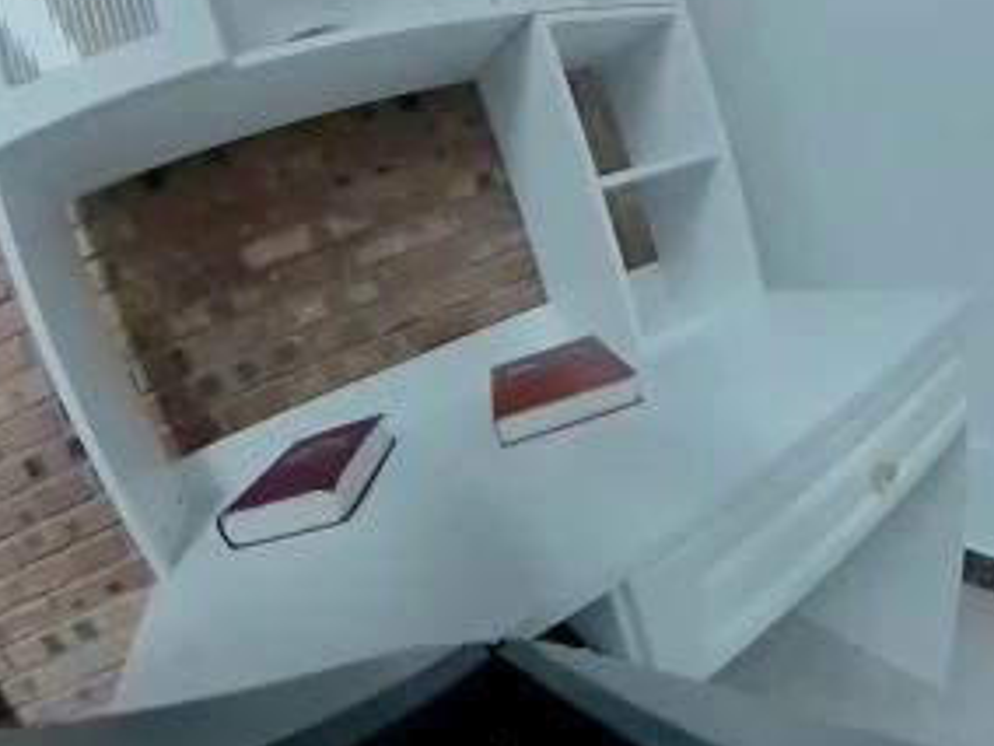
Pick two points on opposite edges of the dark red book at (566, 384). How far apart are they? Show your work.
Physical span ~ 17.0 cm
Endpoints: (493, 409), (629, 364)
Span in the image = sqrt((629 - 493)**2 + (409 - 364)**2) = 143 px
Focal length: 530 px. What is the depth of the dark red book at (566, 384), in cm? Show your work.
Distance = focal length * physical span / span in the image = 530 * 17.0 / 143 = 63.0 cm
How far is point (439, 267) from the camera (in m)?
0.94
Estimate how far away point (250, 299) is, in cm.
82.0
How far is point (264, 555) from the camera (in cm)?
51.3
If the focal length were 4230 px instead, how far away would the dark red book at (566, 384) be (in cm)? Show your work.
Distance = focal length * physical span / span in the image = 4230 * 17.0 / 143 = 502.9 cm
